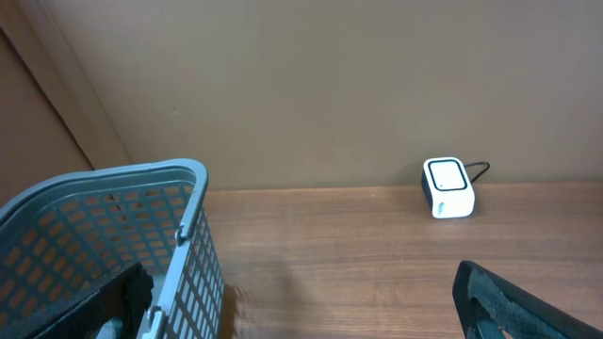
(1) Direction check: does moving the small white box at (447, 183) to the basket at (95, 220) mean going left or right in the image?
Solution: left
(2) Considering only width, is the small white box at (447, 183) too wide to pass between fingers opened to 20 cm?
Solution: no
